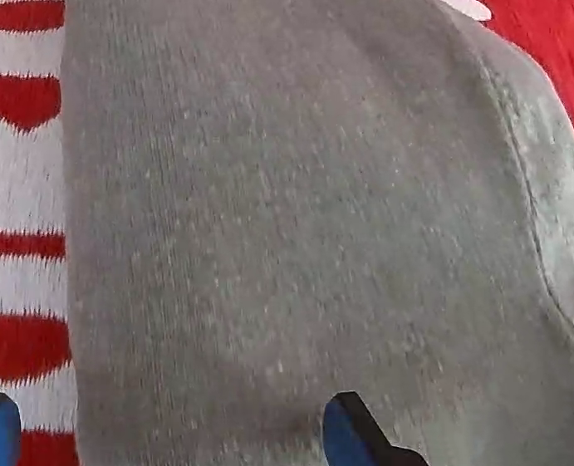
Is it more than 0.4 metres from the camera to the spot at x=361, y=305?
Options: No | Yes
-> No
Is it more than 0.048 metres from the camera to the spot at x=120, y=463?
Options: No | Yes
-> Yes
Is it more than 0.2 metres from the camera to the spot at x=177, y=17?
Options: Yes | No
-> No
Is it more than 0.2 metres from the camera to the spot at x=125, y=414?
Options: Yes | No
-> No
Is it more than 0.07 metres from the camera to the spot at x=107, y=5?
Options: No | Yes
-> Yes
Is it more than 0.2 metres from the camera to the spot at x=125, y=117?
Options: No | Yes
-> No
